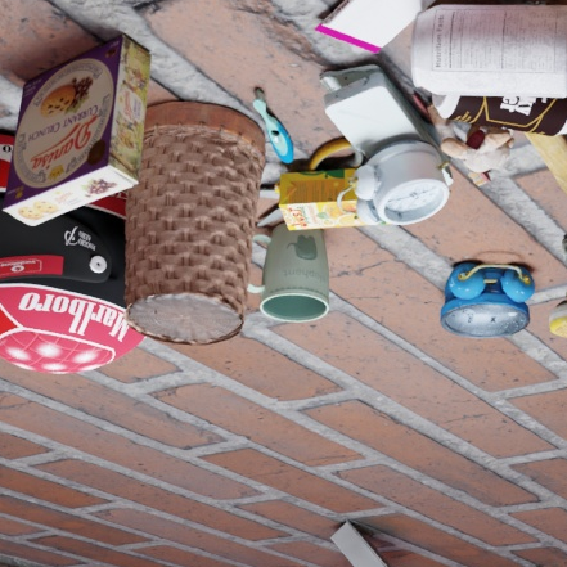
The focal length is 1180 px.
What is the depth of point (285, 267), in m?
1.374
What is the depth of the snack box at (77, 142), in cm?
111.6
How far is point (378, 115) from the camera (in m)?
1.164
